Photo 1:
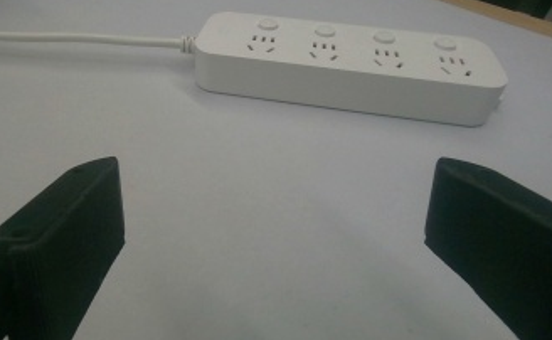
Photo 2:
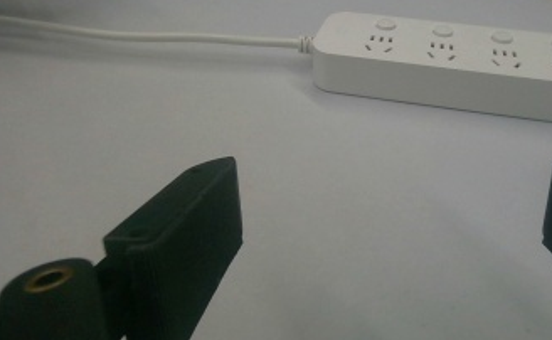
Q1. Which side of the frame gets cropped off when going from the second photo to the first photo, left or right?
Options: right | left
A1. left

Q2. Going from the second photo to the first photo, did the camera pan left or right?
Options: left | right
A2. right

